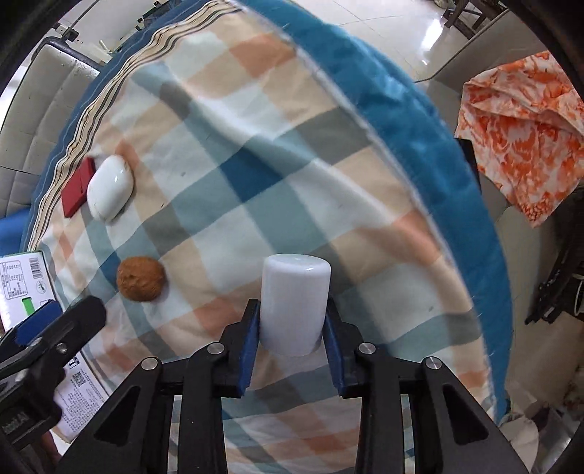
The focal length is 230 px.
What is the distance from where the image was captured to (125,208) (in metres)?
0.145

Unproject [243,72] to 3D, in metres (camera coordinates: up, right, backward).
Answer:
(0.112, -0.030, -0.108)

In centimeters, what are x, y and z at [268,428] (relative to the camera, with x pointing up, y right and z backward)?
(-15.4, -1.9, -14.6)

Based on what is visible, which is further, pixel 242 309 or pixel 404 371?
pixel 242 309

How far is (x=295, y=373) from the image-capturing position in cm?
13.6

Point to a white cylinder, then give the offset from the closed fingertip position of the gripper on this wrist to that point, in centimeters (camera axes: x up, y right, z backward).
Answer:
(294, 303), offset (1.3, 0.1, 3.5)

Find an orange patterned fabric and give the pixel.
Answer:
[522, 128]

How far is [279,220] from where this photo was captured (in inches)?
4.97

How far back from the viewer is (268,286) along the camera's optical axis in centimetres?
9.7

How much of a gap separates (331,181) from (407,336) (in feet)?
0.341

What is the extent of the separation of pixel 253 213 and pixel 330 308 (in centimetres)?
6.8

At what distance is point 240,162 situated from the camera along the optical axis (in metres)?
0.125

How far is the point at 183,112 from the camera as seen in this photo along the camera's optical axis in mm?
122

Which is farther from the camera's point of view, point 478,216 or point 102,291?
point 102,291

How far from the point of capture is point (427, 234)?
10.8 centimetres

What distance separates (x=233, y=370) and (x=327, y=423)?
12.9 centimetres

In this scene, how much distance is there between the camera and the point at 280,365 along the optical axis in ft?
0.449

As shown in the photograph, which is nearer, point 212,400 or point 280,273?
point 212,400
